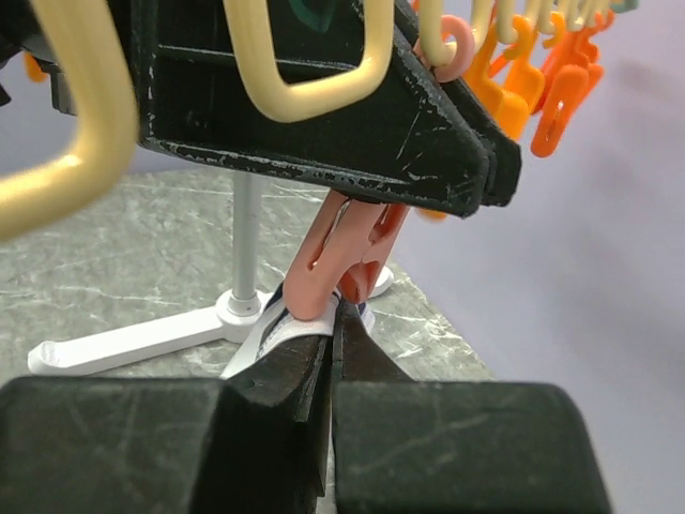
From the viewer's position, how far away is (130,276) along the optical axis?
1.576 ft

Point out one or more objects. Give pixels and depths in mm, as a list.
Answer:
- pink clip (326,268): 107 mm

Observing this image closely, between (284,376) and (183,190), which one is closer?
(284,376)

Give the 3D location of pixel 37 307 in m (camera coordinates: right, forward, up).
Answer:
(-0.320, 0.425, -0.054)

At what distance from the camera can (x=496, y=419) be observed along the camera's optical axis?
32 millimetres

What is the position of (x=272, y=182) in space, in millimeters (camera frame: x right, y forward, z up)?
(-129, 693, 119)

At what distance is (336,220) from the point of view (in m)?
0.10

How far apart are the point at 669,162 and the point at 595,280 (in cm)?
10.7

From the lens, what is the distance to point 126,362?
390 millimetres

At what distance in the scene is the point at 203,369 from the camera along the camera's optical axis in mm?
404

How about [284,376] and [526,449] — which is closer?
[526,449]

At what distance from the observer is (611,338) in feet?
1.15

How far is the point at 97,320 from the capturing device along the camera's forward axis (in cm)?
42.6

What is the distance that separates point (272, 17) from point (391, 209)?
5.3 cm

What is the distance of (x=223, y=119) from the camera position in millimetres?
107

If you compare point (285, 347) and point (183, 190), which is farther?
point (183, 190)

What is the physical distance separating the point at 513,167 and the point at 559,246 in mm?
327

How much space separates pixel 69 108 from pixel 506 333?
17.04 inches
